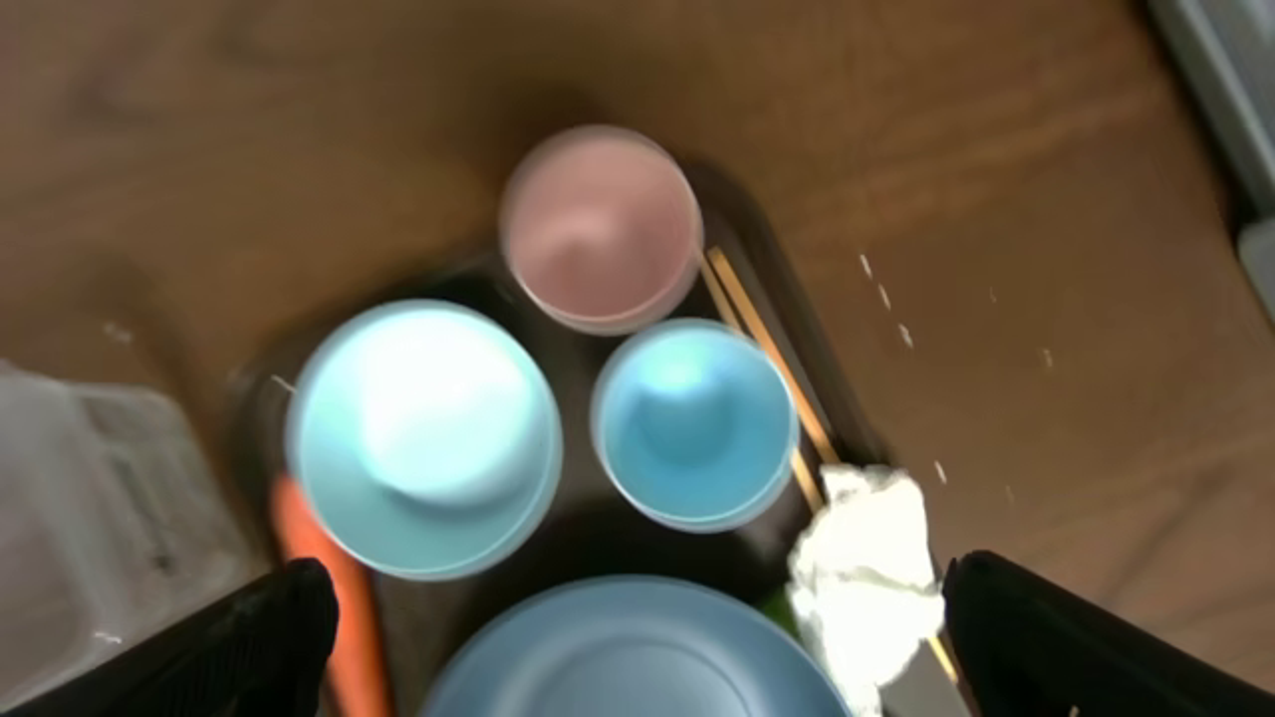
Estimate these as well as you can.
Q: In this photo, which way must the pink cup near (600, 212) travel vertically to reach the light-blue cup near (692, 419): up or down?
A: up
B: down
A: B
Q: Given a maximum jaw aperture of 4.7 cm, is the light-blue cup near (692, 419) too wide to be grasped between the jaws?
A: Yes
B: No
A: A
